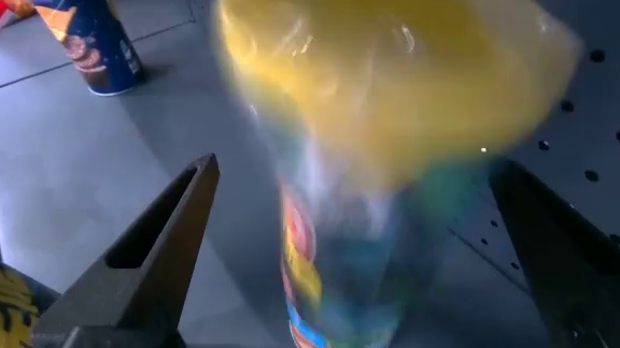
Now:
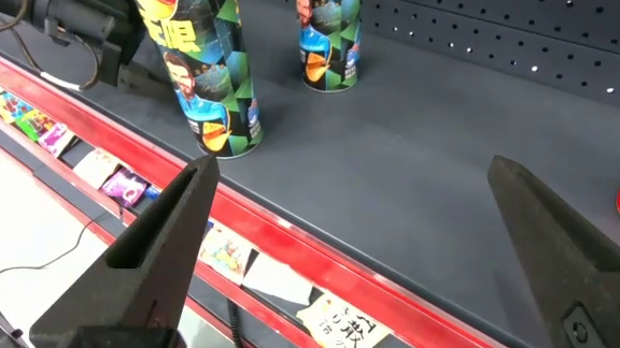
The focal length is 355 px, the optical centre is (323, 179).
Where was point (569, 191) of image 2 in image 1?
out of view
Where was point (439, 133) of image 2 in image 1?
out of view
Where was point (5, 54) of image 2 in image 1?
out of view
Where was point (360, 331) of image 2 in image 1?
out of view
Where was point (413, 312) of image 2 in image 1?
out of view
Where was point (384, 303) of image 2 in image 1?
out of view
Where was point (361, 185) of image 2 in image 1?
out of view
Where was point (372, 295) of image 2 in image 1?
out of view
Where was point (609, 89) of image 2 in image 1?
out of view
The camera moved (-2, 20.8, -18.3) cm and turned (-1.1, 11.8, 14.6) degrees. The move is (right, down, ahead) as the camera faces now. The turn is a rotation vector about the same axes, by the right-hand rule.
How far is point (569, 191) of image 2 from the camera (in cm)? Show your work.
Same point in image 1: out of view, so can't triangulate
Estimated depth ≈ 30.2 cm
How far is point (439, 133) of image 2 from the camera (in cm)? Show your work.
Same point in image 1: out of view, so can't triangulate
Estimated depth ≈ 34.9 cm
